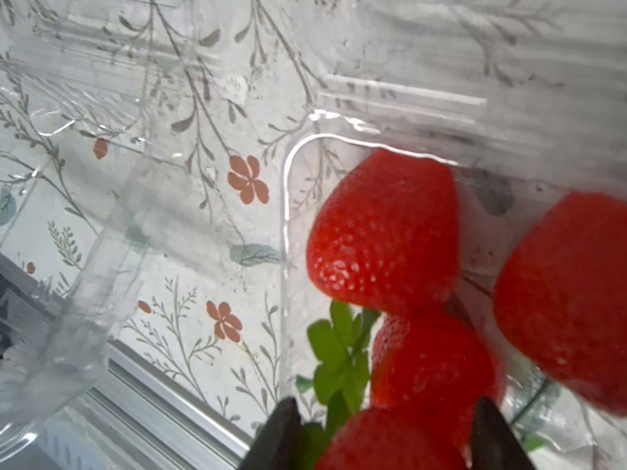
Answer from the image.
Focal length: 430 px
Input: Which of these two is further from the camera: the surface at 481,106, the surface at 237,212? Reply in plain English.
Output: The surface at 237,212 is the more distant one.
Input: Which lies at a shorter distance from the camera: the surface at 498,135 or the surface at 186,306? Reply in plain English.
Output: The surface at 498,135 is closest.
Input: please estimate depth for the surface at 475,147
Reply in plain English.
Output: Its depth is about 10.9 centimetres.
